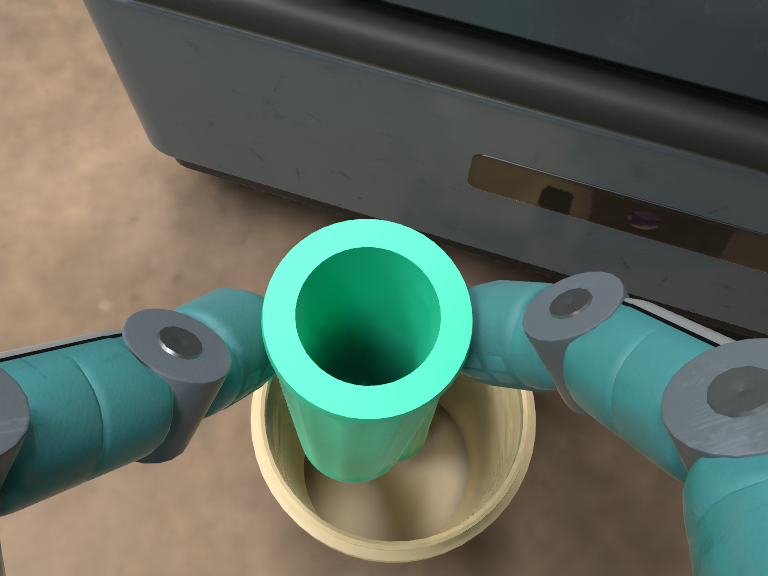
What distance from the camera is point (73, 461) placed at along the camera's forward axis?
83 mm

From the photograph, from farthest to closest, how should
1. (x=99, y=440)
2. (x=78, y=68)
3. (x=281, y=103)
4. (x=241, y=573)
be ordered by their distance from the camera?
(x=78, y=68) > (x=241, y=573) > (x=281, y=103) > (x=99, y=440)

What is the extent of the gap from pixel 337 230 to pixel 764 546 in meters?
0.078

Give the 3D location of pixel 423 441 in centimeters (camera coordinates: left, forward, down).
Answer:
(-1.9, 33.9, 7.3)

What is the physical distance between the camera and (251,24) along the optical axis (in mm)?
246

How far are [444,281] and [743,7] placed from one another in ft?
0.476

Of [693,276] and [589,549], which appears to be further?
[589,549]

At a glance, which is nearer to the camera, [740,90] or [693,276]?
[740,90]

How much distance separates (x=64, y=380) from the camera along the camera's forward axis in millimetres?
84

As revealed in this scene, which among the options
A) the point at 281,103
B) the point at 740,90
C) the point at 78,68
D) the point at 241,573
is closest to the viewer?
the point at 740,90

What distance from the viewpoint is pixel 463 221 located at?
32.2 centimetres

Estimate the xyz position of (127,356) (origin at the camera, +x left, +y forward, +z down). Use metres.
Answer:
(0.033, 0.093, 0.009)

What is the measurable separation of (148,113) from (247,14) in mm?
104

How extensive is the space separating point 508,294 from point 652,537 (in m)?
0.277

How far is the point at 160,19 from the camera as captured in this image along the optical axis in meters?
0.263

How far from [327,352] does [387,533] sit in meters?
0.196

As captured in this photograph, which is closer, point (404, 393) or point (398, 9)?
point (404, 393)

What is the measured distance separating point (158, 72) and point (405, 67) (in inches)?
4.49

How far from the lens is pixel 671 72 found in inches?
8.46

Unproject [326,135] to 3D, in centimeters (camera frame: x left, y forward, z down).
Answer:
(2.4, 29.6, -6.3)

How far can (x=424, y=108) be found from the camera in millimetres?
260

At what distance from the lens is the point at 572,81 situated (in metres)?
0.228

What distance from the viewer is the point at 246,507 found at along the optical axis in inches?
13.59
